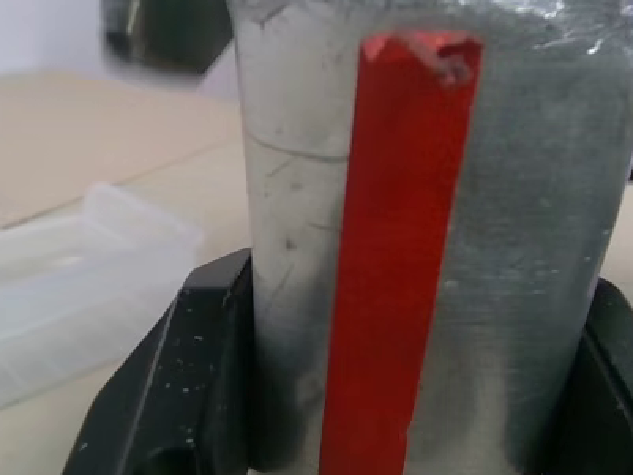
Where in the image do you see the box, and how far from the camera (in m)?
(40, 287), 0.206 m

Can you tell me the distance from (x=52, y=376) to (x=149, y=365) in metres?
0.175

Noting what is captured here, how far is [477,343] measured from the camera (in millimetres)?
64

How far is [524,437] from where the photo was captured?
0.073 m

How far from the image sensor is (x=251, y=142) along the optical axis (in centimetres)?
6.5

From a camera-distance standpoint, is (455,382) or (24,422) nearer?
(455,382)

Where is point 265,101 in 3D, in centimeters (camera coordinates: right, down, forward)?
(-0.5, -1.3, 6.2)

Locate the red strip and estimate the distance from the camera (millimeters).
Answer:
(389, 311), 62 millimeters

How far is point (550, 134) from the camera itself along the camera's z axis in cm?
5.7

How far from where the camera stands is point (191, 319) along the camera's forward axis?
0.242 ft

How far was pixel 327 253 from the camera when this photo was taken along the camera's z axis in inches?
2.47

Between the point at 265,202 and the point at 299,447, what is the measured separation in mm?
32

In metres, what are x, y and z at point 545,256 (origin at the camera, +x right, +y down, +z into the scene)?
(0.023, 0.002, 0.061)

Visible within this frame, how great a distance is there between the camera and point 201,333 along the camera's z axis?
0.235 ft

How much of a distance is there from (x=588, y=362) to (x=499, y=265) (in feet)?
0.064

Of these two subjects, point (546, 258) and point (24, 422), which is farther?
point (24, 422)

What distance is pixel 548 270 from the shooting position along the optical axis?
2.43 inches

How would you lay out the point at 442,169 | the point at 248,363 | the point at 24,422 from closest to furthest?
the point at 442,169
the point at 248,363
the point at 24,422
